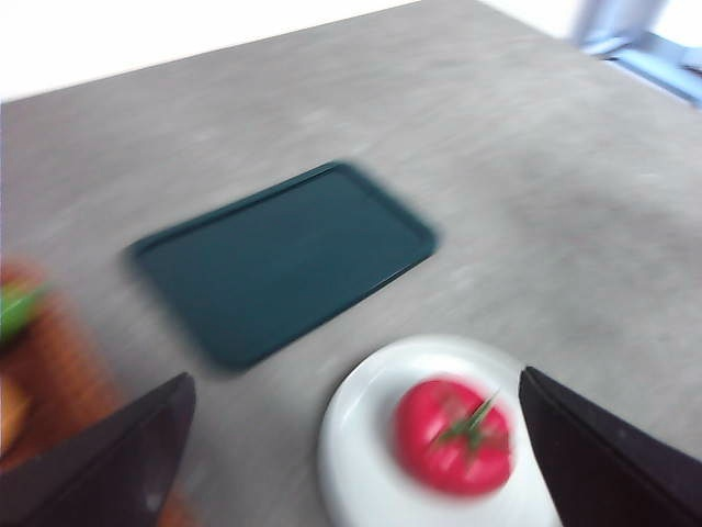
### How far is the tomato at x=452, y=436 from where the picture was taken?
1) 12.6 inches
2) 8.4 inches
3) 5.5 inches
1

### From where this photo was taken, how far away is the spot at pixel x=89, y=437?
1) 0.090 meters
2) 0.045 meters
1

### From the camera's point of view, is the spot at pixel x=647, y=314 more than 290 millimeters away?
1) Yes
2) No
1

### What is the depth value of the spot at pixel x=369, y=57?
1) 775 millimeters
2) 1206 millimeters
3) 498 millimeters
1

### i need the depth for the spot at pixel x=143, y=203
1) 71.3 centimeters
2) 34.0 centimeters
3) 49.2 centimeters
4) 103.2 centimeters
3

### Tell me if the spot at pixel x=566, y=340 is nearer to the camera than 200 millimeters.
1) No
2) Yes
1

